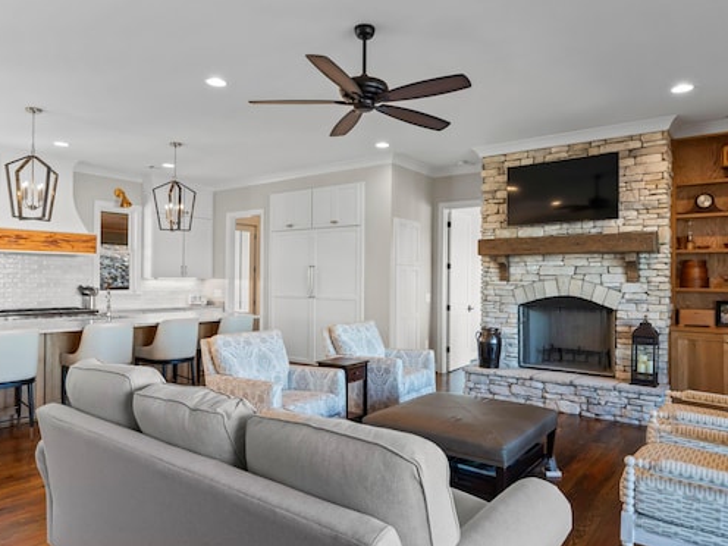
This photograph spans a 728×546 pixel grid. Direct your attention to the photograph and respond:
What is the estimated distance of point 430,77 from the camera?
386 centimetres

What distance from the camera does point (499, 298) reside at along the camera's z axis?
18.9 ft

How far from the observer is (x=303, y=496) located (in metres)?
1.32

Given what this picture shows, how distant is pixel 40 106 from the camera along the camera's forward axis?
4.72 m

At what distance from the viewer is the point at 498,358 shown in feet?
18.3

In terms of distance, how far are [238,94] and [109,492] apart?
130 inches

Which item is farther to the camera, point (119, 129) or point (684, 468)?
point (119, 129)

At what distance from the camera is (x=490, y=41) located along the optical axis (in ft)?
10.9

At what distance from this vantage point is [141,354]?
17.9ft

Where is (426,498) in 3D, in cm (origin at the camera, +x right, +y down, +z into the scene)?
(15, 52, 122)

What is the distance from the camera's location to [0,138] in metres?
5.83

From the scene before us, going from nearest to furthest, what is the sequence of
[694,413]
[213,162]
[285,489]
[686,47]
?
[285,489] < [694,413] < [686,47] < [213,162]

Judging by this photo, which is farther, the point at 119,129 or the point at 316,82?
the point at 119,129

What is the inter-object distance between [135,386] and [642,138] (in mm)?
4821

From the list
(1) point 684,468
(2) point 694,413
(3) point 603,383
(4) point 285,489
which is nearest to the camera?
(4) point 285,489

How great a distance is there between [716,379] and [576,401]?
1.21m

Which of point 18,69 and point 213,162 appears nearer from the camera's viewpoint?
point 18,69

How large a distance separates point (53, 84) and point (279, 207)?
3585 mm

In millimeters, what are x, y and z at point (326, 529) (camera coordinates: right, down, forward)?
(-82, 567, 1176)

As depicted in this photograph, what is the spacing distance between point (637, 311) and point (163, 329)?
459cm

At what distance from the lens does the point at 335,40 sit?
3.33m

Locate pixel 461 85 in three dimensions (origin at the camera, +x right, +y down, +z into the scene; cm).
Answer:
(54, -102, 289)

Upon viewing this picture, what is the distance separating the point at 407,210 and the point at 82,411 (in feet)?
16.2
